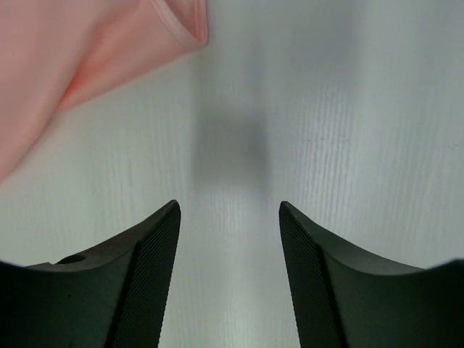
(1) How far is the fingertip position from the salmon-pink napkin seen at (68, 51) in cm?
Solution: 15.4 cm.
